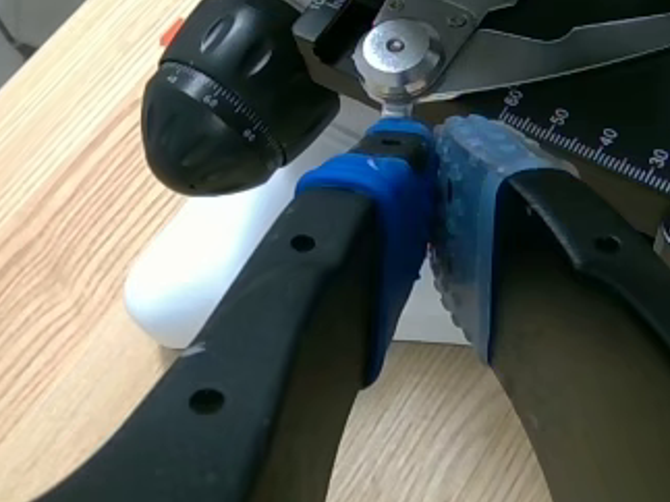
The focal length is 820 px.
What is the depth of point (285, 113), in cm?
23.4
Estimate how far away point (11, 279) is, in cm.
38.1
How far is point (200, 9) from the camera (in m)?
0.24
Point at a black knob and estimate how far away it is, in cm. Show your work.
Position in the image: (233, 102)
Opposite edges: (190, 16), (265, 180)
Apparent size = √((265 - 190)² + (180 - 16)²) = 180 px
True size ≈ 5.2 cm
Distance from the camera = focal length × true size / apparent size = 820 × 5.2 / 180 = 23.7 cm
